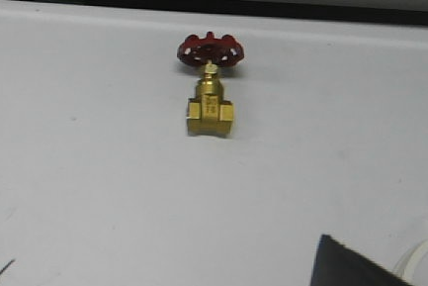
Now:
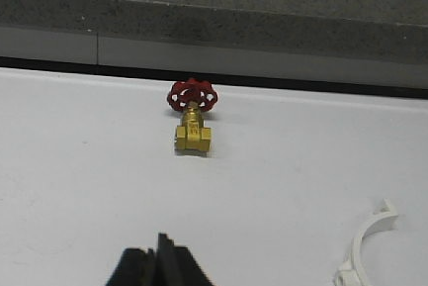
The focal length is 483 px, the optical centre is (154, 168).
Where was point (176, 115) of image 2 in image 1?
[189, 71]
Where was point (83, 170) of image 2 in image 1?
[72, 164]
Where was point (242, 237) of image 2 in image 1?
[266, 258]
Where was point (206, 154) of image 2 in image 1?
[226, 136]
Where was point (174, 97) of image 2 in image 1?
[187, 51]
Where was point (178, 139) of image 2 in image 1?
[191, 118]
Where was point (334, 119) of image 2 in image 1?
[395, 70]
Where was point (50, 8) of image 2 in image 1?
out of view
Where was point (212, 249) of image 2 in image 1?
[228, 278]
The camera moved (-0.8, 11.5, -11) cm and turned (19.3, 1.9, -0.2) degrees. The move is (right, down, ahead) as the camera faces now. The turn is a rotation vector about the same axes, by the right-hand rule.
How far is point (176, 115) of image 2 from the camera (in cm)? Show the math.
Match in image 1: (189, 71)
Lens distortion: small
Corrected for the turn = (189, 71) rotated by (-19.3, -1.9, 0.2) degrees = (173, 236)
Disparity in y = 236 - 115 = 121 px
Pixels from centre = 236 - 168 = 68 px
Depth = (focal length * move down - pixels from centre * move ahead) / disparity = (483 * 11.5 - 68 * (-11)) / 121 = (5554.5 - (-748)) / 121 = 6302.5 / 121 = 52.1 cm
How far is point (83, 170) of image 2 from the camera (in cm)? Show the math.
Match in image 1: (72, 164)
Lens distortion: small
Corrected for the turn = (72, 164) rotated by (-19.3, -1.9, 0.2) degrees = (50, 333)
Disparity in y = 333 - 170 = 163 px
Pixels from centre = 333 - 168 = 165 px
Depth = (focal length * move down - pixels from centre * move ahead) / disparity = (483 * 11.5 - 165 * (-11)) / 163 = (5554.5 - (-1815)) / 163 = 7369.5 / 163 = 45.2 cm
